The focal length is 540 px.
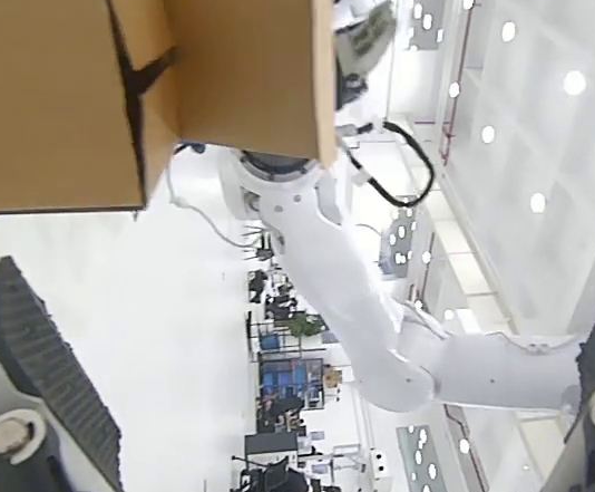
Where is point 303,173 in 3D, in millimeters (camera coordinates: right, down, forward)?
(5, -56, 422)

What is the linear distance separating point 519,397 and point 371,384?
0.17m

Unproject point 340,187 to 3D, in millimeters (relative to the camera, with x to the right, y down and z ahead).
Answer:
(37, -50, 462)

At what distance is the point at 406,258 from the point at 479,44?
321.7 cm

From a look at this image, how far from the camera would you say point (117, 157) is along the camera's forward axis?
183 millimetres

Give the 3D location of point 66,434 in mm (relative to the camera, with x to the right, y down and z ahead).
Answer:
(-34, 28, 81)

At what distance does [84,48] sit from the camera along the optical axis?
0.17 metres

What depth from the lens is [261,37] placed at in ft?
0.69

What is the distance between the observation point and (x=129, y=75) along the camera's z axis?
174 millimetres

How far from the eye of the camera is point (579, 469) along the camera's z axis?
3.07 inches

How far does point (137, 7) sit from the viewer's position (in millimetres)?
185

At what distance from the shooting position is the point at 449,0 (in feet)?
23.77

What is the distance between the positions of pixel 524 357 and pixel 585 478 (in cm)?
53.9

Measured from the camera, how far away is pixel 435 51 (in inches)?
291.97

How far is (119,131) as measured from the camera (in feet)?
0.59
